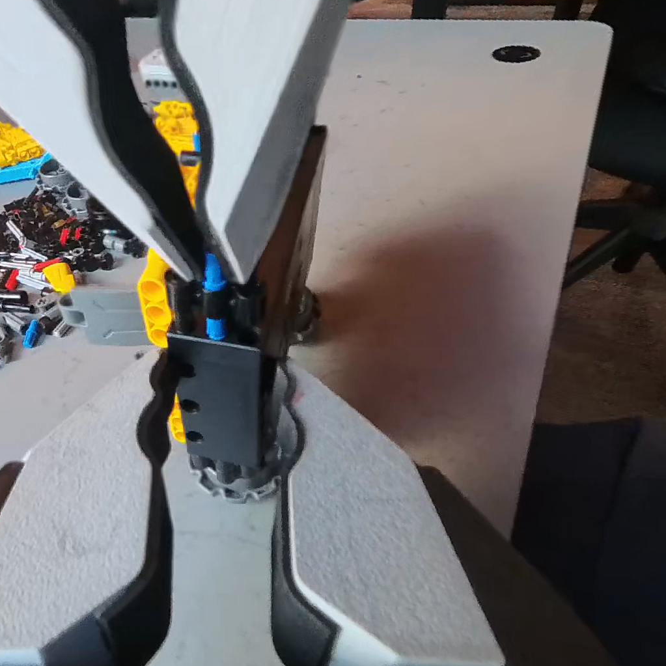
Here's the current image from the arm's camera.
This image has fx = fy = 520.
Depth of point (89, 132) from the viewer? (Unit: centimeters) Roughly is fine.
About 8 cm.

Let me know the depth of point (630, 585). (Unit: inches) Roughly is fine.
About 11 in.

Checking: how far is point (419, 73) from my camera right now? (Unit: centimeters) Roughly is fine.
About 47 cm.

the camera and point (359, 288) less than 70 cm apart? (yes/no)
Yes.

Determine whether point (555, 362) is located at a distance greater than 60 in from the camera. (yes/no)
No.

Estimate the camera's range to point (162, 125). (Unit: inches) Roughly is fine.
About 15 in.

